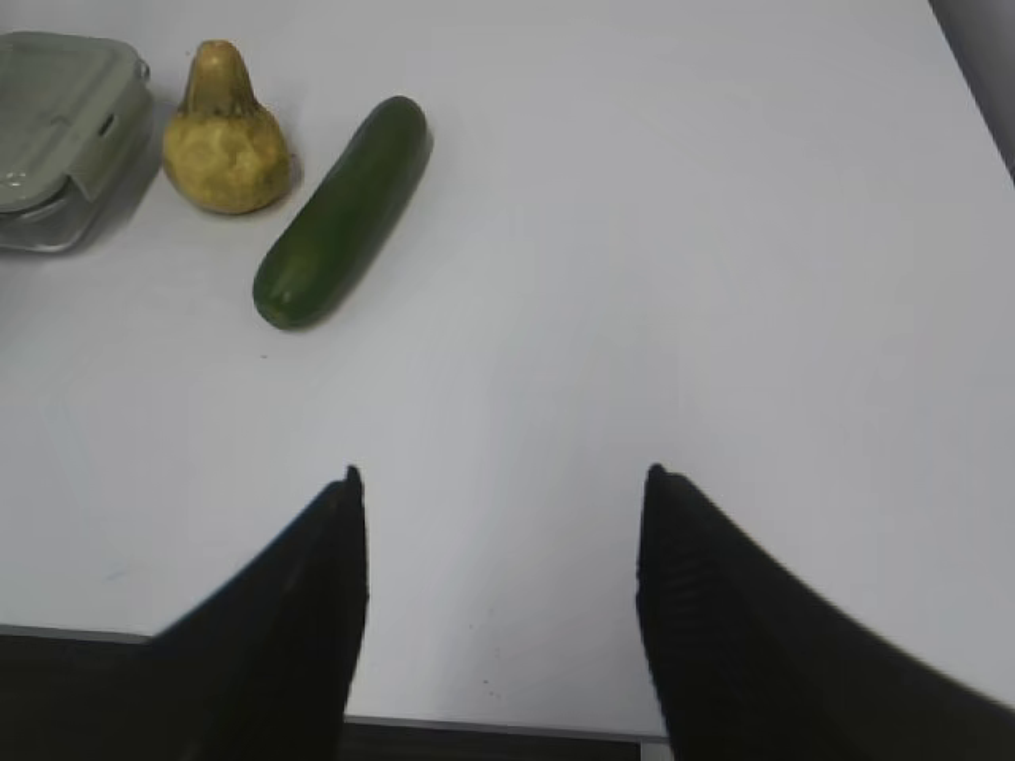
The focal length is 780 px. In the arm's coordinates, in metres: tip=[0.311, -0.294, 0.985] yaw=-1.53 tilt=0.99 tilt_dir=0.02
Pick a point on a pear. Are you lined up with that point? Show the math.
Pear: pixel (225, 135)
Going straight down, the gripper lands at: (483, 716)
Offset right in the picture ≈ -0.136 m
Offset up in the picture ≈ 0.279 m
Picture right, in the arm's axes = (cos(yaw), sin(yaw)) = (cos(-1.53), sin(-1.53)) = (0.041, -0.999)
Picture up, in the arm's axes = (-sin(yaw), cos(yaw)) = (0.999, 0.041)
Move = offset right · picture right + offset up · picture up = -0.136 · (0.041, -0.999) + 0.279 · (0.999, 0.041) = (0.273, 0.147) m
Target = tip + move = (0.311, -0.294) + (0.273, 0.147) = (0.584, -0.147) m
Length of the move = √(0.273² + 0.147²) = 0.310 m
Lined up (within 0.02 m)? 0.310 ≥ 0.02, so no
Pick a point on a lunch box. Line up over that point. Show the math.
Lunch box: pixel (61, 135)
Going straight down, the gripper lands at: (483, 716)
Offset right in the picture ≈ -0.220 m
Offset up in the picture ≈ 0.276 m
Picture right, in the arm's axes = (cos(yaw), sin(yaw)) = (cos(-1.53), sin(-1.53)) = (0.041, -0.999)
Picture up, in the arm's axes = (-sin(yaw), cos(yaw)) = (0.999, 0.041)
Move = offset right · picture right + offset up · picture up = -0.220 · (0.041, -0.999) + 0.276 · (0.999, 0.041) = (0.267, 0.231) m
Target = tip + move = (0.311, -0.294) + (0.267, 0.231) = (0.578, -0.063) m
Length of the move = √(0.267² + 0.231²) = 0.353 m
Lined up before moving (within 0.02 m)? 0.353 ≥ 0.02, so no
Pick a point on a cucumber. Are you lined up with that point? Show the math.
Cucumber: pixel (341, 211)
Going straight down, the gripper lands at: (483, 716)
Offset right in the picture ≈ -0.074 m
Offset up in the picture ≈ 0.241 m
Picture right, in the arm's axes = (cos(yaw), sin(yaw)) = (cos(-1.53), sin(-1.53)) = (0.041, -0.999)
Picture up, in the arm's axes = (-sin(yaw), cos(yaw)) = (0.999, 0.041)
Move = offset right · picture right + offset up · picture up = -0.074 · (0.041, -0.999) + 0.241 · (0.999, 0.041) = (0.238, 0.084) m
Target = tip + move = (0.311, -0.294) + (0.238, 0.084) = (0.549, -0.210) m
Length of the move = √(0.238² + 0.084²) = 0.252 m
Lined up (within 0.02 m)? 0.252 ≥ 0.02, so no
